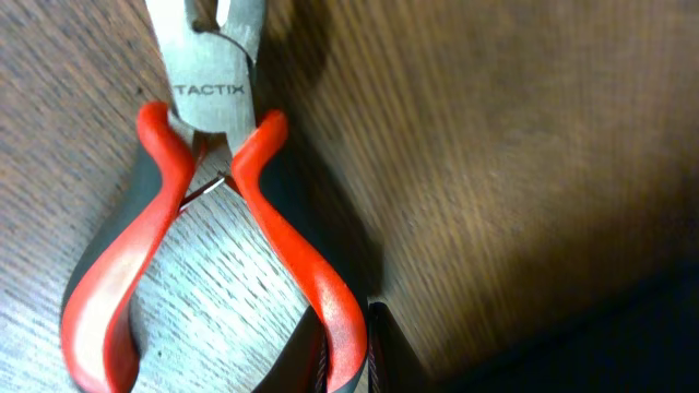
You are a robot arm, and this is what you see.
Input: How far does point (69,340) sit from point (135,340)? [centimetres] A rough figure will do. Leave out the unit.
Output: 2
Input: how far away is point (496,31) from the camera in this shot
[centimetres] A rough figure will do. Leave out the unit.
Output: 7
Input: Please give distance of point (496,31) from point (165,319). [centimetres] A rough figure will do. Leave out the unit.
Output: 11
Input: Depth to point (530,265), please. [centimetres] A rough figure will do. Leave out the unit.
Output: 11
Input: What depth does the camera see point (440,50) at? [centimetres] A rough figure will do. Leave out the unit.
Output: 7
